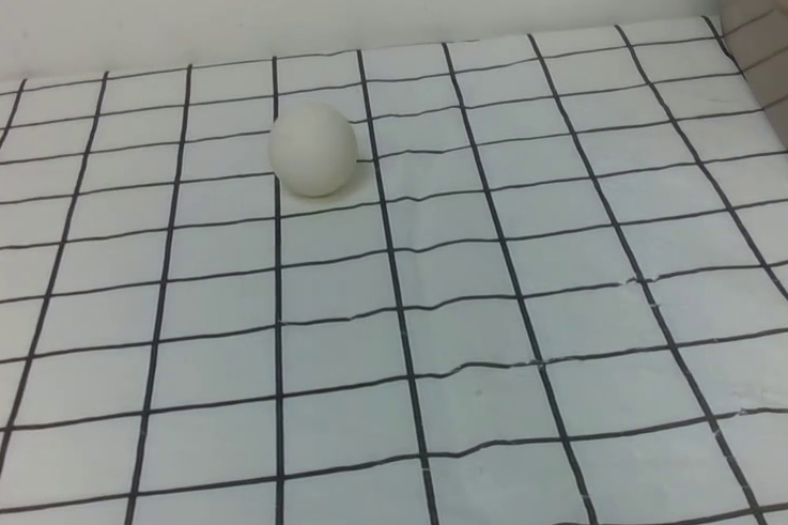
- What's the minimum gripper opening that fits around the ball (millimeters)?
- About 39 millimetres
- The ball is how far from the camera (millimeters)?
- About 422 millimetres
